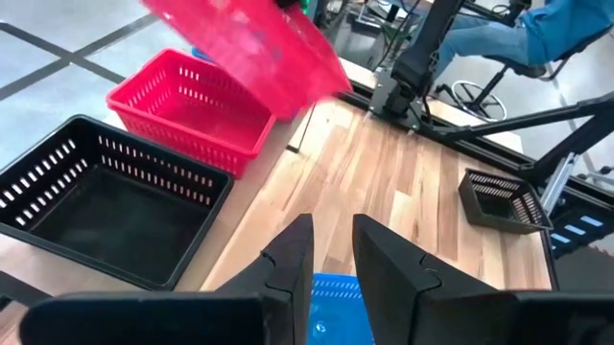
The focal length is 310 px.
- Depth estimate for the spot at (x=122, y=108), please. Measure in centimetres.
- 29 centimeters
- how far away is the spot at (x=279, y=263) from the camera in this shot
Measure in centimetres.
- 7 centimeters
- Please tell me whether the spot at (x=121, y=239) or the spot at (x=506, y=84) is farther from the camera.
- the spot at (x=506, y=84)
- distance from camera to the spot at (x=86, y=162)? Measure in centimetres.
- 30 centimeters
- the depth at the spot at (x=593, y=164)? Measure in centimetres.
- 266 centimeters
